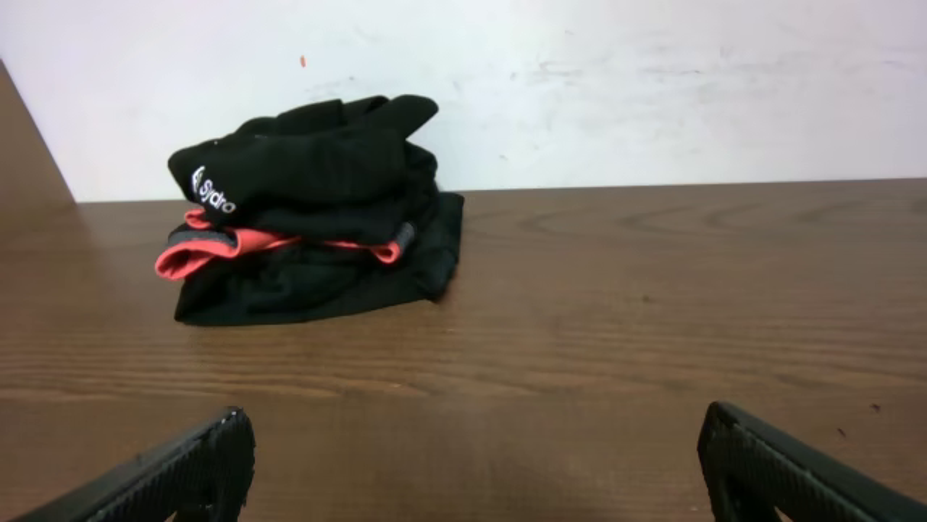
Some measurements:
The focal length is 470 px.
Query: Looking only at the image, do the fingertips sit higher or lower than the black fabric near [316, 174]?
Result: Lower.
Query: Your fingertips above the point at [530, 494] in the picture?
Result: Yes.
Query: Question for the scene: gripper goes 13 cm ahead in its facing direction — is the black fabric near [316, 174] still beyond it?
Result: Yes.
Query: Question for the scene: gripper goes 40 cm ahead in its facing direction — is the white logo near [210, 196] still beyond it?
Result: No.
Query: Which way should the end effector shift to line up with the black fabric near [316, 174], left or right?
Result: Left.
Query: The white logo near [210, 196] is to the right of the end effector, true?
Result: No.
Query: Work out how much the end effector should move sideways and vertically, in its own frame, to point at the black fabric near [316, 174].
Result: Left by 11.2 cm; down by 2.4 cm.
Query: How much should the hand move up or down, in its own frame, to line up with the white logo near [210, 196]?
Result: Down by 3.2 cm.
